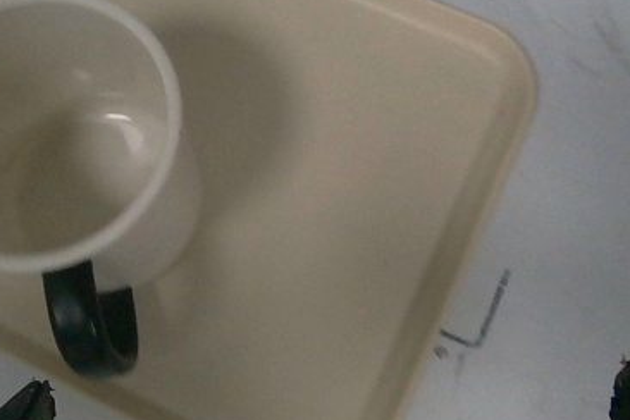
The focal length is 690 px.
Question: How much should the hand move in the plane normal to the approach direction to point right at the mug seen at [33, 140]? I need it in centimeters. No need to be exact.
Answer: Left by 10 cm, down by 5 cm.

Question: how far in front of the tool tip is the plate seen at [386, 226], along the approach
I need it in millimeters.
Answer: ~181 mm.

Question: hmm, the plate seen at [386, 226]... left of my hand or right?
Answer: Right.

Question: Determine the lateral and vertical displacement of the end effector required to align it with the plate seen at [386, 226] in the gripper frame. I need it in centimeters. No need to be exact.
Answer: Right by 5 cm, down by 8 cm.

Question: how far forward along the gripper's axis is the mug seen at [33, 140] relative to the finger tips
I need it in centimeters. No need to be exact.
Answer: ~20 cm.

